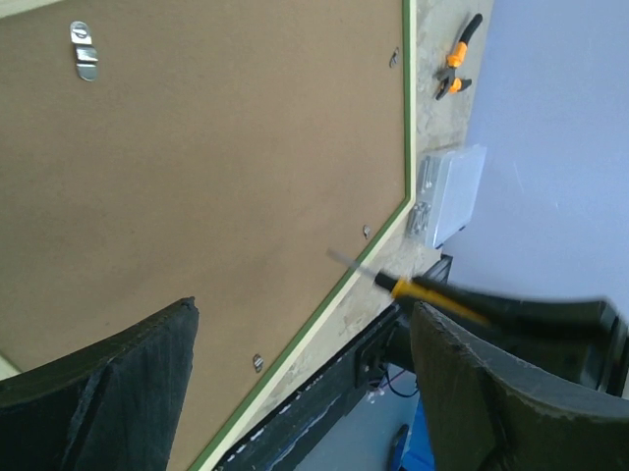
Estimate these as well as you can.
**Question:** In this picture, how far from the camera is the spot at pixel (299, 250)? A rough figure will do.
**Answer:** It's roughly 0.38 metres from the lens.

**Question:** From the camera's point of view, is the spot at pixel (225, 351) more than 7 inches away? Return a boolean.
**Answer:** true

